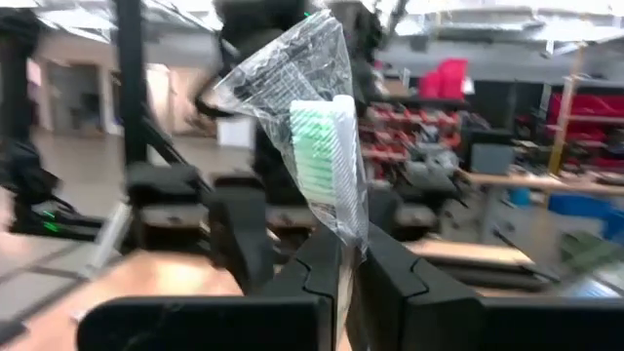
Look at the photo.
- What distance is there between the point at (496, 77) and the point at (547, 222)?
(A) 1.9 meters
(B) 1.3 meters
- (A) 1.9 meters
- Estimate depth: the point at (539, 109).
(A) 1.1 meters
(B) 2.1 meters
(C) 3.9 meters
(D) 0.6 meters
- (C) 3.9 meters
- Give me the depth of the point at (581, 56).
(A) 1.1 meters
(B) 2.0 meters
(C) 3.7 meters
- (C) 3.7 meters
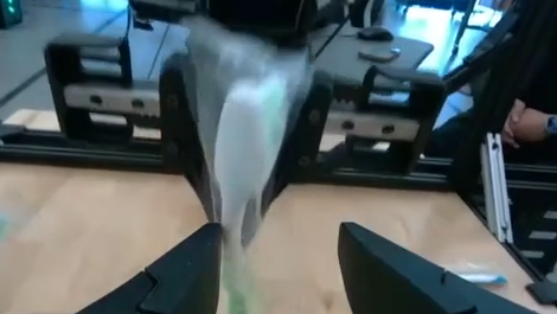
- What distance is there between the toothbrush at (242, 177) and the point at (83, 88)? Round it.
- 0.1 meters
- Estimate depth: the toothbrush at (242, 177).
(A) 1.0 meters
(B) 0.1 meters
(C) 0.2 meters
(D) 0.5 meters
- (B) 0.1 meters
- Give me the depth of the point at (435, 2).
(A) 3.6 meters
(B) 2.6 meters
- (A) 3.6 meters
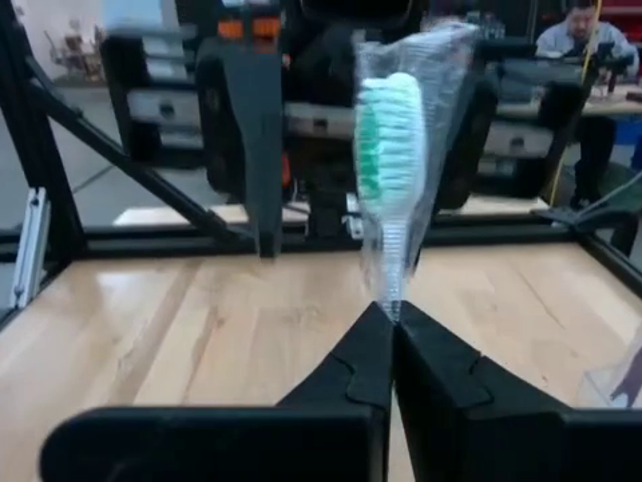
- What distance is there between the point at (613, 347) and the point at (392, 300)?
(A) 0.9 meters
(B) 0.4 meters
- (B) 0.4 meters
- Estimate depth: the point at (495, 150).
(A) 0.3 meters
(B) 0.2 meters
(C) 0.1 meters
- (B) 0.2 meters
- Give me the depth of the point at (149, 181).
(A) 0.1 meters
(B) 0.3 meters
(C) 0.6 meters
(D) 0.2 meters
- (C) 0.6 meters
